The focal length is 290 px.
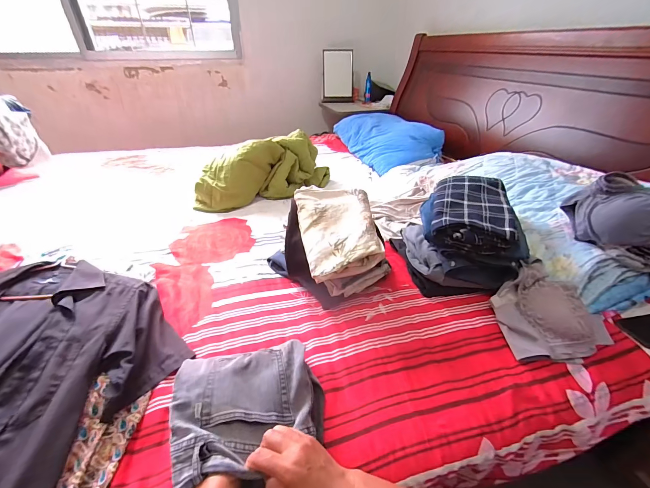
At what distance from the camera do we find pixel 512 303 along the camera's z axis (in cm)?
66.0

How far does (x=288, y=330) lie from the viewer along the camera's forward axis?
0.623m

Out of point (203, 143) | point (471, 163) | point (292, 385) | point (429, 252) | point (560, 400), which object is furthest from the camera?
point (203, 143)

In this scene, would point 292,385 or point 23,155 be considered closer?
point 292,385

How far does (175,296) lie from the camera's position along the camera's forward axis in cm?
70.5

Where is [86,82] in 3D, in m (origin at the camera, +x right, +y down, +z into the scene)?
(-1.466, -0.989, 1.811)

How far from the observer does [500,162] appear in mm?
1065

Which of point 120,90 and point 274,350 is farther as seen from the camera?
point 120,90

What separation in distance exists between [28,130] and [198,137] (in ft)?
3.547

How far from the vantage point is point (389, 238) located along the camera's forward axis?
89.5cm

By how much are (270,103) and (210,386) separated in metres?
2.189

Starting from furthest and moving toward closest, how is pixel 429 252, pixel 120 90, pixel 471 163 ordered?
pixel 120 90 → pixel 471 163 → pixel 429 252

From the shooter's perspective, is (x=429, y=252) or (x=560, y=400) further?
(x=429, y=252)

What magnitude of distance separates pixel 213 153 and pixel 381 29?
139.1 cm

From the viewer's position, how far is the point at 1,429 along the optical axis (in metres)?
0.425

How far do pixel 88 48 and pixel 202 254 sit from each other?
6.264 feet

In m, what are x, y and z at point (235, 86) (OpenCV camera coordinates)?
(-0.641, -1.126, 2.114)

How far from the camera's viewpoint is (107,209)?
1082mm

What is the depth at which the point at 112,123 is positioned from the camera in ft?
6.508

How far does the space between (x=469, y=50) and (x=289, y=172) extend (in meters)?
1.164

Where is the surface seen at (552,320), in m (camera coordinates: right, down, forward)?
(0.473, 0.159, 0.614)

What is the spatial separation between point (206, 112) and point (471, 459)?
239.3 centimetres

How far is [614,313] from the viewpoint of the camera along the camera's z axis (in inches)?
25.82
